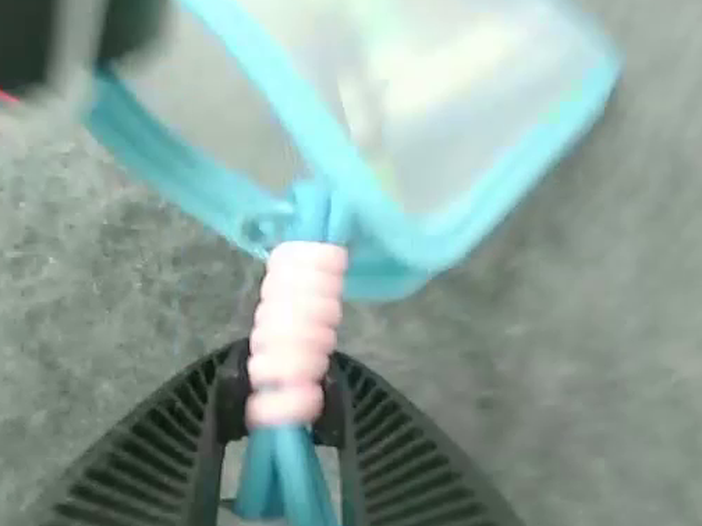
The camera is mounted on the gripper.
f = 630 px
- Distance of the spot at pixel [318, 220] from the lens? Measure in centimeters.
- Looks like 14 centimeters.
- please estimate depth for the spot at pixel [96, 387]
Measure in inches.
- 9 inches.
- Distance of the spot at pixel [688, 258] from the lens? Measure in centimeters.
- Around 27 centimeters.
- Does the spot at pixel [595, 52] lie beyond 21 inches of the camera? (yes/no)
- no
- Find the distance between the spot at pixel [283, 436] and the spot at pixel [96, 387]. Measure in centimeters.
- The distance is about 15 centimeters.
